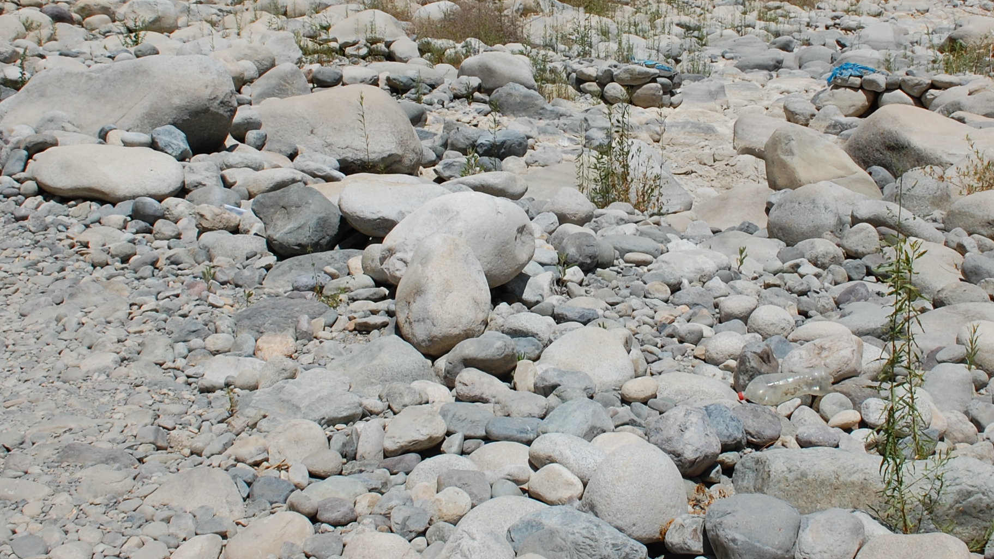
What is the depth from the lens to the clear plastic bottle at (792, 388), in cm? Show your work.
Opposite edges: (742, 394), (831, 382)
Physical size across the view ≈ 24.8 cm
Size in pixels = √((831 - 742)² + (394 - 382)²) = 90 px
Focal length ≈ 980 px
Distance from the camera = focal length · physical size / size in pixels = 980 · 24.8 / 90 = 270.0 cm
